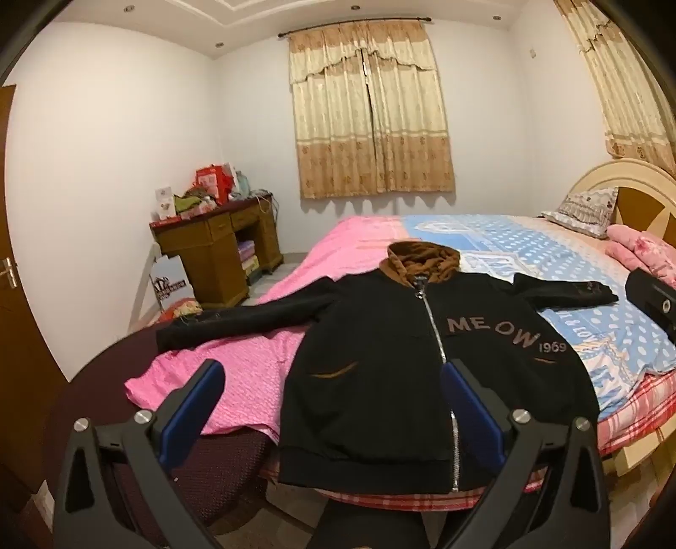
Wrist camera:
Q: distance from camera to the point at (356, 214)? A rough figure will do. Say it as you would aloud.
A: eight feet
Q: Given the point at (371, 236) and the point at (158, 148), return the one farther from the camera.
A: the point at (158, 148)
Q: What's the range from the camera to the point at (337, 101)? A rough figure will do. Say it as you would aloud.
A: six feet
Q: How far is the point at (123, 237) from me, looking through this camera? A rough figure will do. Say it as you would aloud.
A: four feet
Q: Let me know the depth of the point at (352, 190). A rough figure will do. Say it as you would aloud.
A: seven feet
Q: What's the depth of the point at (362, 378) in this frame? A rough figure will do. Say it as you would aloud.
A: one foot
